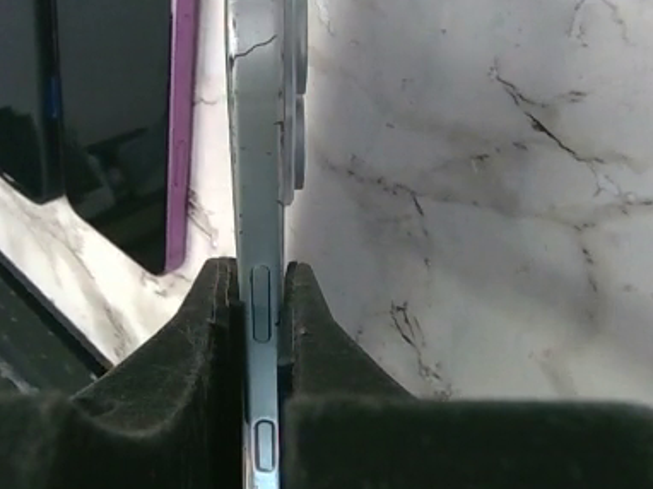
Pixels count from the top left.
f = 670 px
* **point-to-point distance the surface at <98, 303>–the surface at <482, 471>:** 12 inches
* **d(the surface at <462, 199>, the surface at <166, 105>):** 4 inches
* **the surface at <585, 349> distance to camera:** 6 inches
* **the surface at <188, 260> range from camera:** 10 inches
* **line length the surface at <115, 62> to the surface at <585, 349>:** 6 inches
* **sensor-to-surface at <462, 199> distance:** 6 inches
